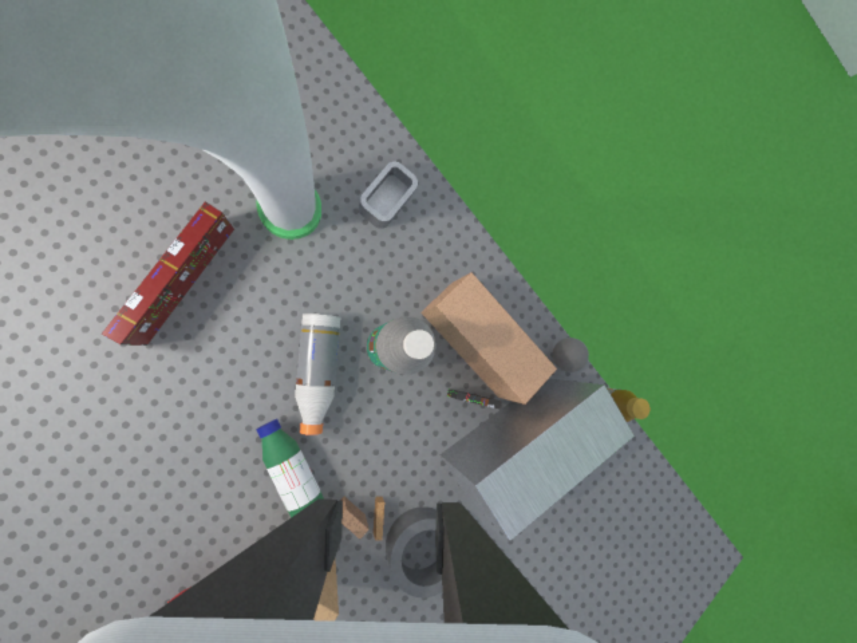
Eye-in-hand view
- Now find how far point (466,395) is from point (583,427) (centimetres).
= 16
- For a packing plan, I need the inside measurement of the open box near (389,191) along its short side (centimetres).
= 4
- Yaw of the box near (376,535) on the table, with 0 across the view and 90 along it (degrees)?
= 87
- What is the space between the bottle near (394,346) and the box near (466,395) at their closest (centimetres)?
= 8
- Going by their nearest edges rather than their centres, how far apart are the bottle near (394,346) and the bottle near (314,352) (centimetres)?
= 4
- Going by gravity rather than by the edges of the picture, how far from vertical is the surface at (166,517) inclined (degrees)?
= 90
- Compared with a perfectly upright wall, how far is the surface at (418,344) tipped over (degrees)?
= 90
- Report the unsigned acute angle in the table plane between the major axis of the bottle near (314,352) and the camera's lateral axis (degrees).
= 86
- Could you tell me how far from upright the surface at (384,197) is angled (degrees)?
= 90
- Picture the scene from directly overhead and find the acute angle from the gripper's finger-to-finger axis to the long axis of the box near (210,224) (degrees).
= 60
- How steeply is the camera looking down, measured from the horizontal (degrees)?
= 75
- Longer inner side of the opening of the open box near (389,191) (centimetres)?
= 7
